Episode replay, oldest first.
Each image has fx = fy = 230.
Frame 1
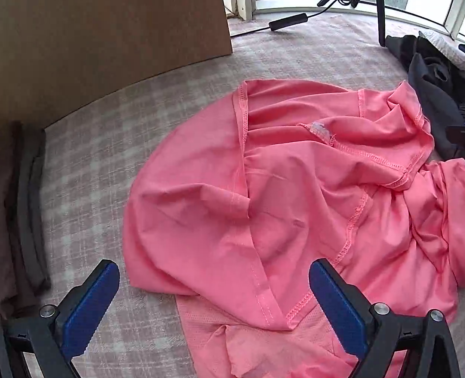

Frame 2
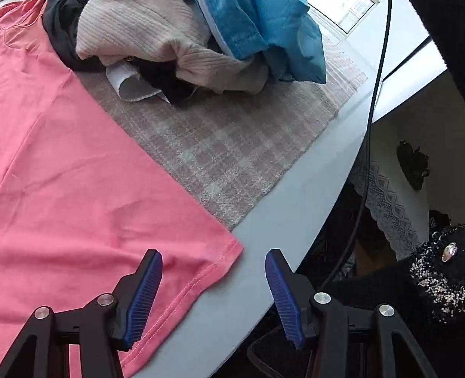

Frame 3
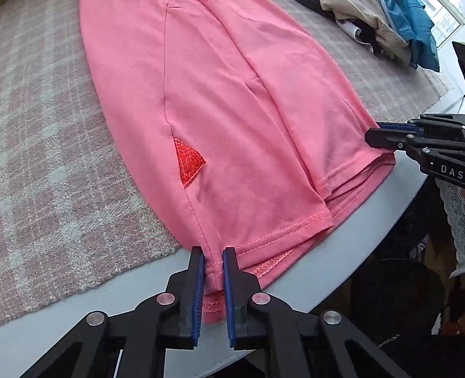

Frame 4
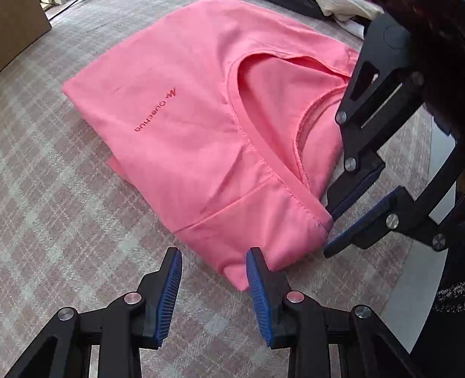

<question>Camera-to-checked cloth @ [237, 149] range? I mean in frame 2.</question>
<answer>Approximately 0.234 m.</answer>
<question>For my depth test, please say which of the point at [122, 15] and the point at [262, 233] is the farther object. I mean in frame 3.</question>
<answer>I'd go with the point at [122, 15].</answer>
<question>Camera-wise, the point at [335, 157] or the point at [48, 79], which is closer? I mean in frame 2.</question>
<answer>The nearer one is the point at [48, 79].</answer>
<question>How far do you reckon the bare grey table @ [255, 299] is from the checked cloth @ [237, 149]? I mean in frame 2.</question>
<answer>Estimated: 0.145 m.</answer>
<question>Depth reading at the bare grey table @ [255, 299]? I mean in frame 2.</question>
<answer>The depth is 0.175 m.</answer>
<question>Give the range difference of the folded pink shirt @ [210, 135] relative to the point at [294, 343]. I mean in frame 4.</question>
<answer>About 0.091 m.</answer>
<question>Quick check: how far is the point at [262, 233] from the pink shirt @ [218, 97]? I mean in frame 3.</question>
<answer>They're about 0.098 m apart.</answer>
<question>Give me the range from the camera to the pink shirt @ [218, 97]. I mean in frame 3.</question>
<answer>Looks like 0.156 m.</answer>
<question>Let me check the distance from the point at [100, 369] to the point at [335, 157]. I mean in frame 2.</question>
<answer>roughly 0.344 m</answer>
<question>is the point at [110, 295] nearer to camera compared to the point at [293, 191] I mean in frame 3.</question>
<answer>Yep.</answer>
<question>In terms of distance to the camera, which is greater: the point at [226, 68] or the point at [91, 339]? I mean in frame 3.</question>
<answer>The point at [226, 68] is deeper.</answer>
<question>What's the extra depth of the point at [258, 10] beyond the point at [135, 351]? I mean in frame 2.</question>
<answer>The gap is 0.092 m.</answer>
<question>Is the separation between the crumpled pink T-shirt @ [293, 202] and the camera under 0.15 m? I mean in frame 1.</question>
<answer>Nope.</answer>
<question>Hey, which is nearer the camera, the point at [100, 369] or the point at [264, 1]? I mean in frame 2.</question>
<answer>That would be the point at [100, 369].</answer>
